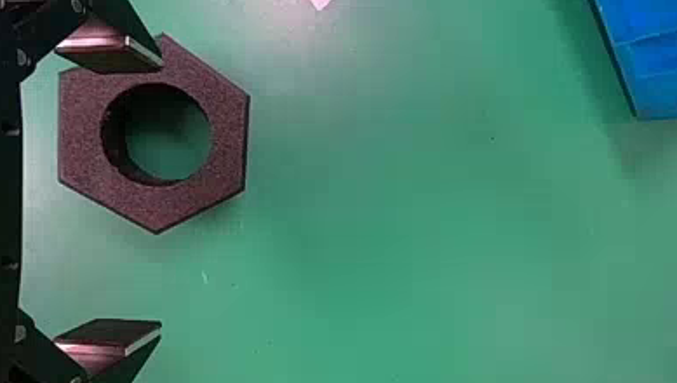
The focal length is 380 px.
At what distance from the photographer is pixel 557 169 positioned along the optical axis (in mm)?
326

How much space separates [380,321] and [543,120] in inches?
8.47

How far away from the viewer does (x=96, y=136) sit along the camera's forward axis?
177mm

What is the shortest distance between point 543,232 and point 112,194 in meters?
0.33

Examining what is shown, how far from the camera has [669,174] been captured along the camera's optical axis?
366 mm

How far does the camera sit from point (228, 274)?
0.830ft

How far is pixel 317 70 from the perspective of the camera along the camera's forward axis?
25.8 cm

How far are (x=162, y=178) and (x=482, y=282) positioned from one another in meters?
0.26

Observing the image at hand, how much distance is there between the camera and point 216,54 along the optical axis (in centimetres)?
23.8

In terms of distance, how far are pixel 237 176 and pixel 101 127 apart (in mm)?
67

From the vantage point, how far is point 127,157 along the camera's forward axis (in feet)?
0.73

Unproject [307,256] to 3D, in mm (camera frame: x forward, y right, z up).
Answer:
(268, -22, -47)

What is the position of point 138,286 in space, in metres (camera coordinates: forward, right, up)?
(0.237, -0.128, -0.061)

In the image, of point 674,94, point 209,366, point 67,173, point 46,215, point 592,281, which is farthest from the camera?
point 592,281

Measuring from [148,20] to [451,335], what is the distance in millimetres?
317

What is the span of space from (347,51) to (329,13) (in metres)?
0.03

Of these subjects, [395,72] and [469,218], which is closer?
[395,72]

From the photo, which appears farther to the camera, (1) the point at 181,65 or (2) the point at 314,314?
(2) the point at 314,314

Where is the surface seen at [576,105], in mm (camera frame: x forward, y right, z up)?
(325, 207, 75)

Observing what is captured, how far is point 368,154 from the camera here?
0.899ft

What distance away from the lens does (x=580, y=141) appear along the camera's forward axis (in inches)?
12.99

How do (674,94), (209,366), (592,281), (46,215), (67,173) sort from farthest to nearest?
(592,281)
(674,94)
(209,366)
(46,215)
(67,173)

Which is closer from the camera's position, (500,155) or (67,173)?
(67,173)
